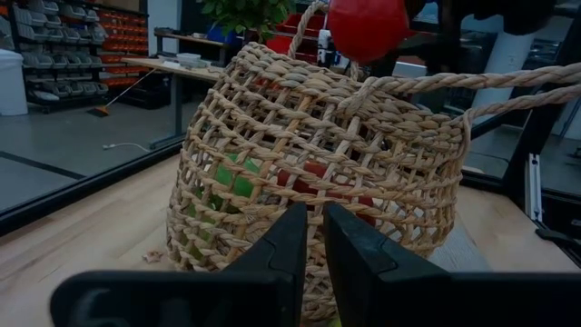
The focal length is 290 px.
Query: Tell me the distance from the viewpoint to the point at (x=87, y=110).
Result: Its depth is about 3.61 m.
Query: Camera distance of the point at (x=86, y=230)?
Result: I'd say 0.36 m.
Query: Checking: how far is the point at (x=42, y=71) from my camera right now?
Result: About 3.30 m.
Query: Tell me if the point at (x=160, y=129) is nearer to the camera than 2 m. Answer yes or no.
Result: No.
Query: What is the distance between the camera and the point at (x=562, y=59)?
Result: It's roughly 0.59 m from the lens.
Query: Tell me the distance between the camera and the point at (x=189, y=44).
Result: Its depth is about 4.69 m.
Query: camera to the point at (x=243, y=269) distance pls
Result: It's roughly 0.06 m from the lens.
